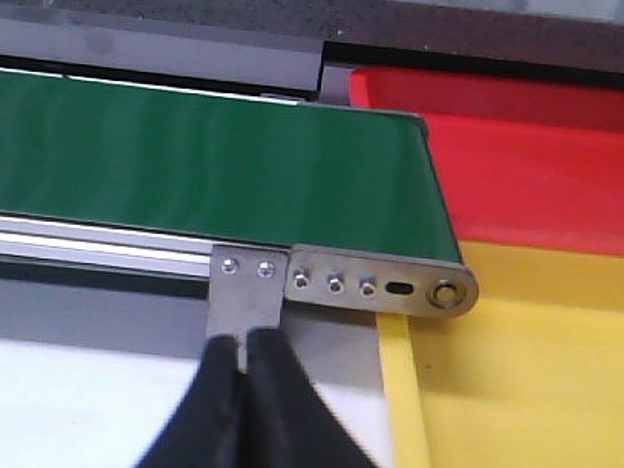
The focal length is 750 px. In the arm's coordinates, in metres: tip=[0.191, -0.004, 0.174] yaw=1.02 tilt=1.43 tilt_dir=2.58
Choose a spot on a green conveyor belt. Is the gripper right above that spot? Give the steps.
Green conveyor belt: at (207, 165)
Going straight down, the gripper lands: below the image
Offset right in the image ≈ -0.014 m
Offset up in the image ≈ 0.250 m
Image right, in the arm's axes = (cos(yaw), sin(yaw)) = (cos(1.02), sin(1.02)) = (0.523, 0.852)
Image up, in the arm's axes = (-sin(yaw), cos(yaw)) = (-0.852, 0.523)
Move = offset right × image right + offset up × image up = -0.014 × (0.523, 0.852) + 0.250 × (-0.852, 0.523) = (-0.220, 0.119) m
New position = tip + move = (0.191, -0.004) + (-0.220, 0.119) = (-0.029, 0.115) m
Distance to move = √((-0.220)² + 0.119²) = 0.250 m
Lined up (within 0.02 m)? 0.250 ≥ 0.02, so no
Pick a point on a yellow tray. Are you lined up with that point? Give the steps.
Yellow tray: at (565, 413)
Going straight down, the gripper lands: below the image
Offset right in the image ≈ 0.153 m
Offset up in the image ≈ 0.166 m
Image right, in the arm's axes = (cos(yaw), sin(yaw)) = (cos(1.02), sin(1.02)) = (0.523, 0.852)
Image up, in the arm's axes = (-sin(yaw), cos(yaw)) = (-0.852, 0.523)
Move = offset right × image right + offset up × image up = 0.153 × (0.523, 0.852) + 0.166 × (-0.852, 0.523) = (-0.061, 0.217) m
New position = tip + move = (0.191, -0.004) + (-0.061, 0.217) = (0.130, 0.213) m
Distance to move = √((-0.061)² + 0.217²) = 0.225 m
Lined up (within 0.02 m)? 0.225 ≥ 0.02, so no
